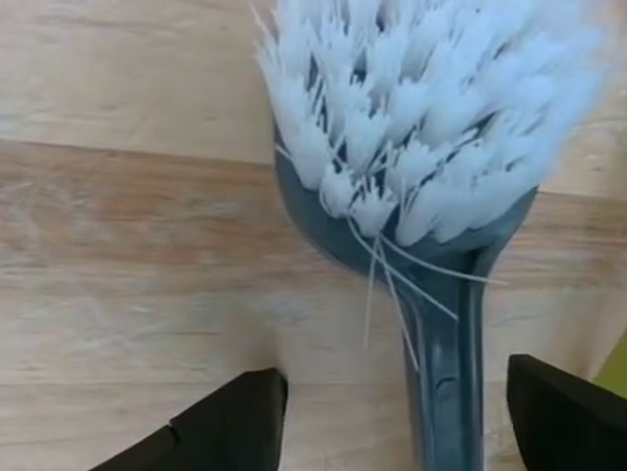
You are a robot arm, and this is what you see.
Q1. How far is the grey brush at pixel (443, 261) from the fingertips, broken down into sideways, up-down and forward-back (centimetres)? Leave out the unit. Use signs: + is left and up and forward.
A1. [-0.8, 2.8, -0.9]

